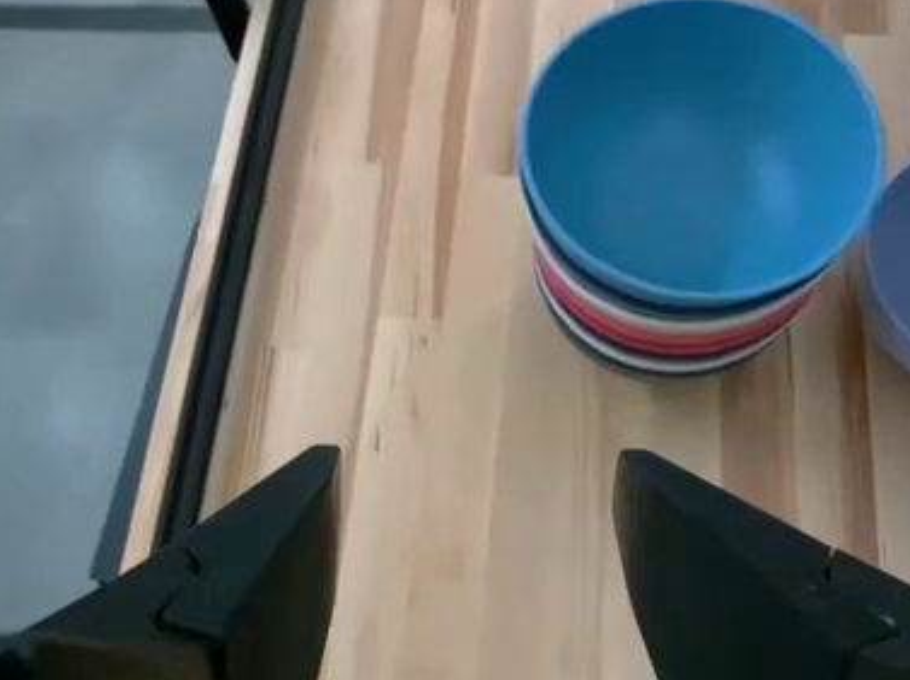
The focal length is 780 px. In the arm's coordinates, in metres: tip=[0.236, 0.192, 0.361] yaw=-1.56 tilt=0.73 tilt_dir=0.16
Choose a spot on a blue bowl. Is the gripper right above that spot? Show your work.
Blue bowl: at (701, 145)
Going straight down, the gripper lands at: (530, 613)
Offset right in the picture ~ 0.099 m
Offset up in the picture ~ 0.217 m
Picture right, in the arm's axes = (cos(yaw), sin(yaw)) = (cos(-1.56), sin(-1.56)) = (0.011, -1.000)
Picture up, in the arm's axes = (-sin(yaw), cos(yaw)) = (1.000, 0.011)
Move = offset right * picture right + offset up * picture up = 0.099 * (0.011, -1.000) + 0.217 * (1.000, 0.011) = (0.218, -0.097) m
Goal = tip + move = (0.236, 0.192) + (0.218, -0.097) = (0.454, 0.095) m
Distance to move = sqrt(0.218**2 + (-0.097)**2) = 0.239 m
Lined up (within 0.02 m)? 0.239 >= 0.02, so no
